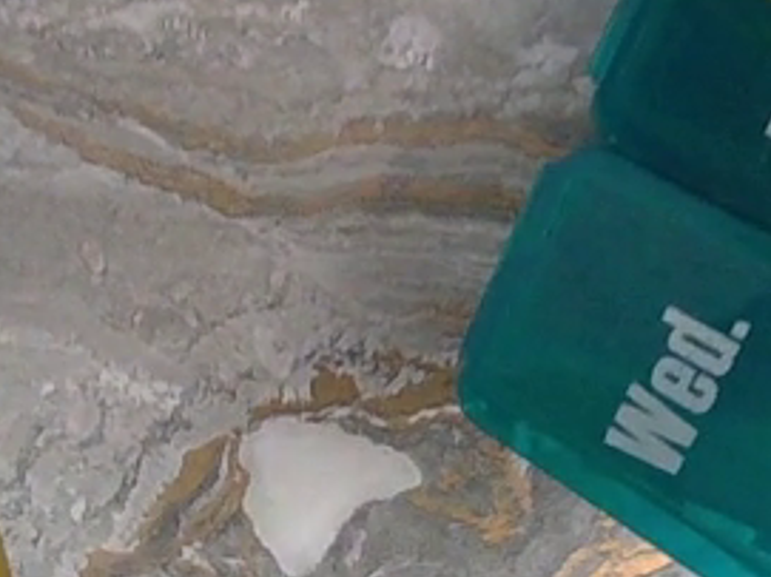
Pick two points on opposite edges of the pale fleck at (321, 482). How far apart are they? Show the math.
True size ~ 1.5 cm
Opposite edges: (270, 418), (349, 518)
Apparent size = sqrt((349 - 270)**2 + (518 - 418)**2) = 127 px
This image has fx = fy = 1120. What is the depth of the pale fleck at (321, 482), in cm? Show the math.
Distance from the camera = focal length * true size / apparent size = 1120 * 1.5 / 127 = 13.2 cm
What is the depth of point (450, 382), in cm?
12.9
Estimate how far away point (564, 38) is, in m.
0.123
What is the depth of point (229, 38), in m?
0.127
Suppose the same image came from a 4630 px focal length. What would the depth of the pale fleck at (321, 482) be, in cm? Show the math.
Distance from the camera = focal length * true size / apparent size = 4630 * 1.5 / 127 = 54.7 cm
